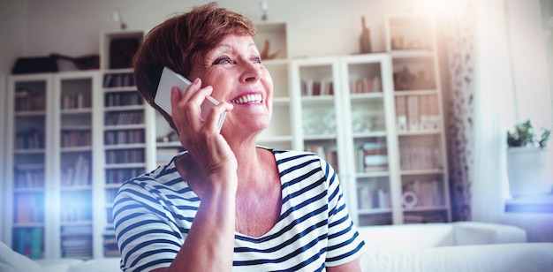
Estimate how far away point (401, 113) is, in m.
2.924
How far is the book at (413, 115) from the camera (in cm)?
292.2
